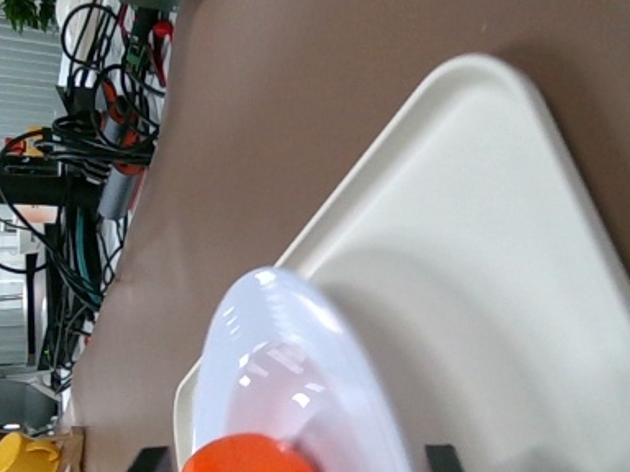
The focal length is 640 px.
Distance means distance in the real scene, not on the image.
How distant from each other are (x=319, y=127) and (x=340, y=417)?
13.9 cm

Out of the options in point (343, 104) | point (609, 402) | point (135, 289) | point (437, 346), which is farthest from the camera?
point (135, 289)

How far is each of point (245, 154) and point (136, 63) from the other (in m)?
0.305

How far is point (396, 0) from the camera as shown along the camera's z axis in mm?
248

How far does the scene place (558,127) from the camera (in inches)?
6.94

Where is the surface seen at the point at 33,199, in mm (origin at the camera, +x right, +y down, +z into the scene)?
(-369, -49, 847)

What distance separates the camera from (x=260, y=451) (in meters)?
0.268

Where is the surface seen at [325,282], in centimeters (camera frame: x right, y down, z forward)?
(0.5, 2.1, 28.4)

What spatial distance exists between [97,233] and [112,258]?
0.114 m

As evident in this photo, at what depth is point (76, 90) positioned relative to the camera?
782mm

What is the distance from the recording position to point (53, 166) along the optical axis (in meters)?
0.866

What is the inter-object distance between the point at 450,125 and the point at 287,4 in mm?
166

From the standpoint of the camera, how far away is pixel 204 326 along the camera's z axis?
0.456m

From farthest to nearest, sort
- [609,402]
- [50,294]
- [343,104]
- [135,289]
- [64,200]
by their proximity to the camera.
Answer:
[50,294], [64,200], [135,289], [343,104], [609,402]

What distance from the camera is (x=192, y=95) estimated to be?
1.596ft

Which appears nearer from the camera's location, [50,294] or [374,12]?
[374,12]

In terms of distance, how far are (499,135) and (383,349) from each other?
3.85 inches

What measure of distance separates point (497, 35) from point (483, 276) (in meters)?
0.076

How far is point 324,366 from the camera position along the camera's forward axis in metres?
0.245

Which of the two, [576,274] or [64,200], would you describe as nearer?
[576,274]

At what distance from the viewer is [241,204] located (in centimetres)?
39.2

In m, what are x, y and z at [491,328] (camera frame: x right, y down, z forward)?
(0.054, 0.028, 0.191)

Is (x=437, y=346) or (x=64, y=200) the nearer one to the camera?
(x=437, y=346)
